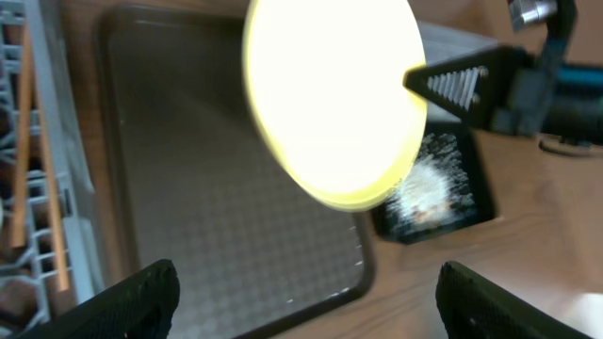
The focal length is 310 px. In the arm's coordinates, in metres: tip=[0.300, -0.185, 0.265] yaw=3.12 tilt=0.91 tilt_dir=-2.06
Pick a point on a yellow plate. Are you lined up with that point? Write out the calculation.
Yellow plate: at (332, 50)
Spot straight below the gripper: (173, 273)
Offset right in the picture ≈ 0.061 m
Offset up in the picture ≈ 0.159 m
Picture right, in the arm's axes = (cos(yaw), sin(yaw)) = (cos(3.12), sin(3.12)) = (-1.000, 0.022)
Picture up, in the arm's axes = (-sin(yaw), cos(yaw)) = (-0.022, -1.000)
Move = offset right · picture right + offset up · picture up = 0.061 · (-1.000, 0.022) + 0.159 · (-0.022, -1.000) = (-0.064, -0.158) m
New position = tip + move = (0.300, -0.185) + (-0.064, -0.158) = (0.236, -0.343) m
Length of the move = √((-0.064)² + (-0.158)²) = 0.170 m
Lined up (within 0.02 m)? 0.170 ≥ 0.02, so no
